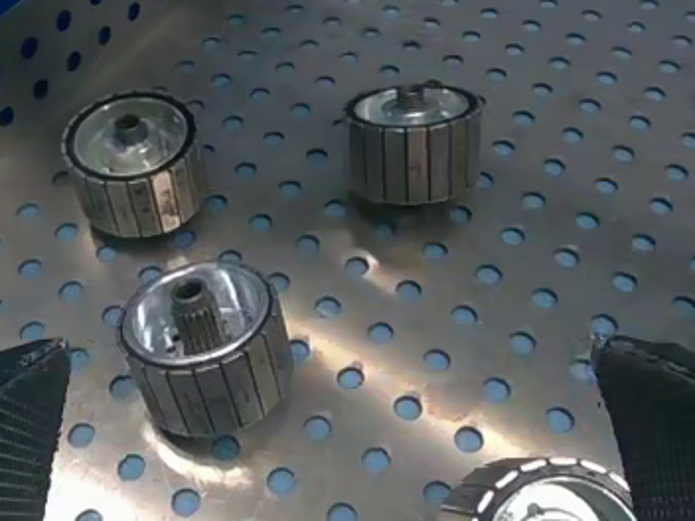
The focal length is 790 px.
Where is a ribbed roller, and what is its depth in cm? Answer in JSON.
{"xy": [413, 133], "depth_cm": 22.3}
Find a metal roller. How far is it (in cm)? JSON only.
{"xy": [131, 148], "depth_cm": 23.4}
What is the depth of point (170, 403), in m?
0.191
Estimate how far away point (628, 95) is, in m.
0.278
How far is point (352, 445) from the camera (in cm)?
20.2
